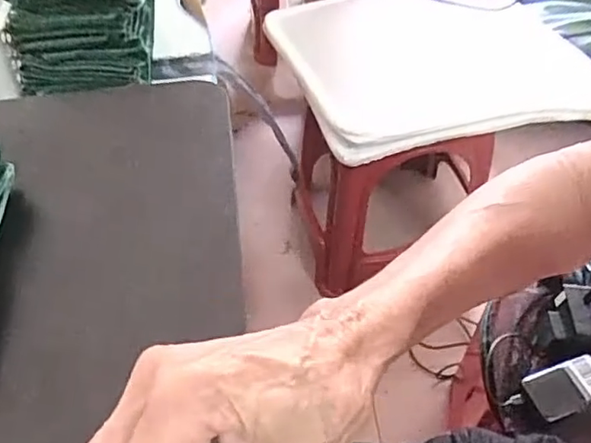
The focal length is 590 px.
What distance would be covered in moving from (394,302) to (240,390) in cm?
8.1

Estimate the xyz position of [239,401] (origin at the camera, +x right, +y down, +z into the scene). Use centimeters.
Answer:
(-1.9, 6.0, 19.3)

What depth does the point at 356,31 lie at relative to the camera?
1.214 metres

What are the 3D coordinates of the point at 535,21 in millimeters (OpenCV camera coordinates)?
(573, -479, 1436)

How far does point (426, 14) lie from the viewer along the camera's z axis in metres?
1.273

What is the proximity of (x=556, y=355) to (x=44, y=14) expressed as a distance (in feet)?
2.235

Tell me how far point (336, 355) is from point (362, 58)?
115.7 cm

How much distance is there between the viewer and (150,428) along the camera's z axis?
0.186 metres

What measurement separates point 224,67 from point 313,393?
528 mm

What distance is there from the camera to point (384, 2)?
1177 millimetres

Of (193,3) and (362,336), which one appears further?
(193,3)

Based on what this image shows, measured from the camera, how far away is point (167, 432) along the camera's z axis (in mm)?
185

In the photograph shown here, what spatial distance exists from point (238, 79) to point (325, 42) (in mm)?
544

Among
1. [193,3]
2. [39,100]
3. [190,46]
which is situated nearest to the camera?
[39,100]

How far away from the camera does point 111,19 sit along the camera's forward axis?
52.4 centimetres

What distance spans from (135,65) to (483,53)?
1106mm

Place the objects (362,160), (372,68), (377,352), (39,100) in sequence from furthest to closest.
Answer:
(372,68) > (362,160) > (39,100) > (377,352)

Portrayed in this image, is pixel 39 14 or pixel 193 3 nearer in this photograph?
pixel 39 14

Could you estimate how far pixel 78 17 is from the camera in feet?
1.698

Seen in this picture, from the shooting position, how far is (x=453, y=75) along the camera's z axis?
1452 millimetres

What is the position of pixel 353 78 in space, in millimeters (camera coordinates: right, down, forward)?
(127, -321, 1327)

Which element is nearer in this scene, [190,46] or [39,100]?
[39,100]

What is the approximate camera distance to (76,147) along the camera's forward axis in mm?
433
